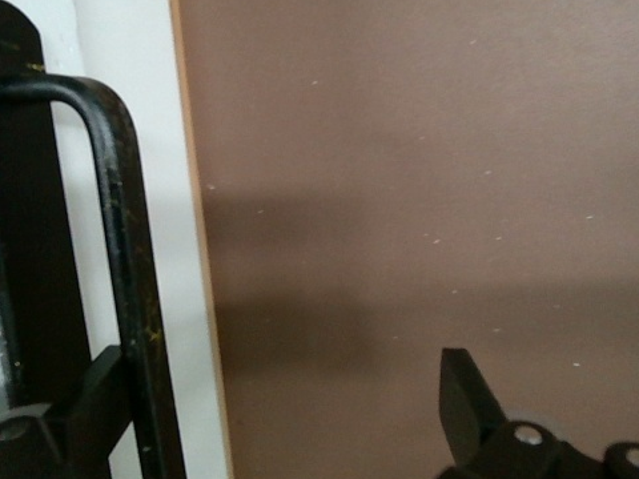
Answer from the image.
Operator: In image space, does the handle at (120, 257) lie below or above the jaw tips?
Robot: above
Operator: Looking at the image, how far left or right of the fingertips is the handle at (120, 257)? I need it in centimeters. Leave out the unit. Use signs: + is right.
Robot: -4.0
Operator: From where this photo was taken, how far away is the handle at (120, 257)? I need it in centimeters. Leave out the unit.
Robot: 12.7
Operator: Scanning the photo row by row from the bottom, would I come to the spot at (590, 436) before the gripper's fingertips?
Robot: yes
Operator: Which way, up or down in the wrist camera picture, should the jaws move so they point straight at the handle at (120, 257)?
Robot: up
